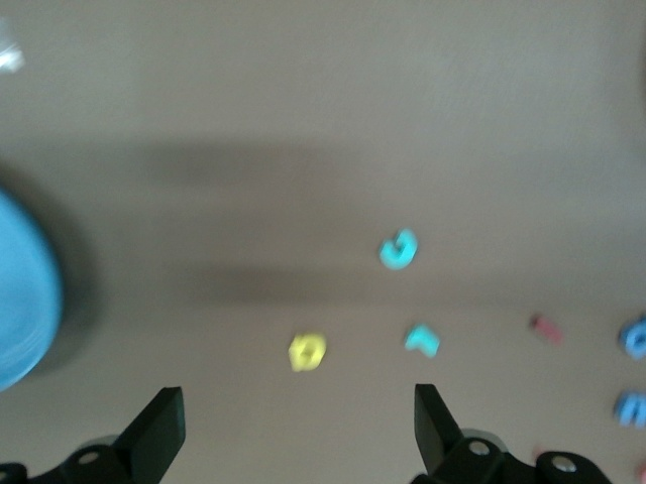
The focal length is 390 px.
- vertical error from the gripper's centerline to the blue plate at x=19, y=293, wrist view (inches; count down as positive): -0.5
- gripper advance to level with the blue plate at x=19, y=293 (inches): 5.7
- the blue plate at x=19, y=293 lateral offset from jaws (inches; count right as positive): -9.2
